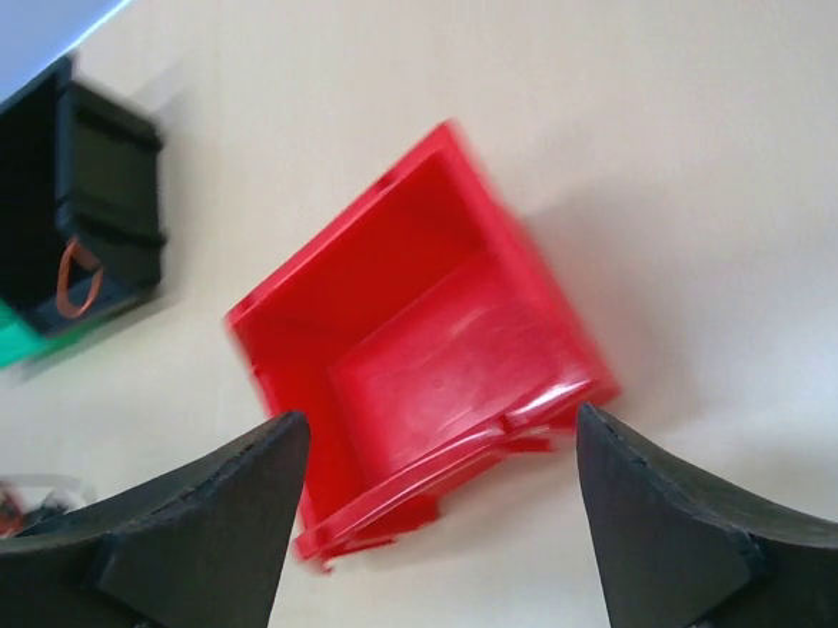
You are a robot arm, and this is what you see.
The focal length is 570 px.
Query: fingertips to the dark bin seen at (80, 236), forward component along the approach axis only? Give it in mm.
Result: roughly 205 millimeters
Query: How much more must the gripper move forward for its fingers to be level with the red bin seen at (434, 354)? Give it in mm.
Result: roughly 108 millimeters
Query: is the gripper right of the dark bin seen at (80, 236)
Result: yes
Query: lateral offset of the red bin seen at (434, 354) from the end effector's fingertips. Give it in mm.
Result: left 8 millimeters
